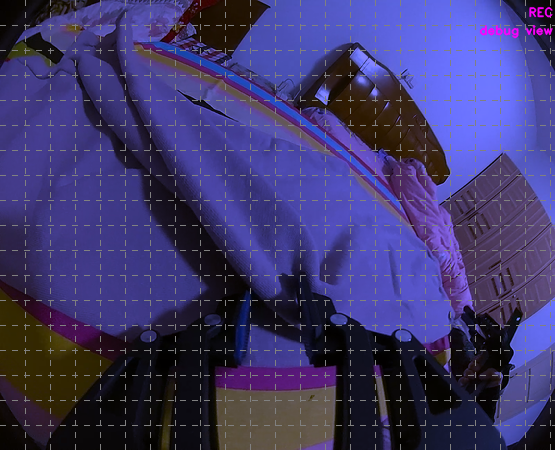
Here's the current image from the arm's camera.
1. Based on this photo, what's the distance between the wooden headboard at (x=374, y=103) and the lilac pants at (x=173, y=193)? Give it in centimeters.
roughly 176.8 cm
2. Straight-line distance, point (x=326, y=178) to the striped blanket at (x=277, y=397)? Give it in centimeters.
Approximately 24.5 cm.
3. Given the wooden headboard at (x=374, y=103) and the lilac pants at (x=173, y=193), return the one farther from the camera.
Probably the wooden headboard.
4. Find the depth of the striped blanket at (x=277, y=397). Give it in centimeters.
About 12.0 cm.
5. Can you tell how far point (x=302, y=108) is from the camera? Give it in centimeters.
It's roughly 137.6 cm from the lens.
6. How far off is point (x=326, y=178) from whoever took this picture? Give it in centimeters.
Roughly 26.3 cm from the viewpoint.
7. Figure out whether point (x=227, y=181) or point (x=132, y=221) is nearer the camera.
It's point (x=132, y=221).
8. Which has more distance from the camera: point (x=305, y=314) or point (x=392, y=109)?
It would be point (x=392, y=109).
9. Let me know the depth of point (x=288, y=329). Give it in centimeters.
Maybe 12.5 cm.
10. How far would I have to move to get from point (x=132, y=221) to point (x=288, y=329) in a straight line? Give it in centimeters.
I get 11.6 cm.
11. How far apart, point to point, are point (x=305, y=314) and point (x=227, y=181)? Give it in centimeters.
I get 9.6 cm.
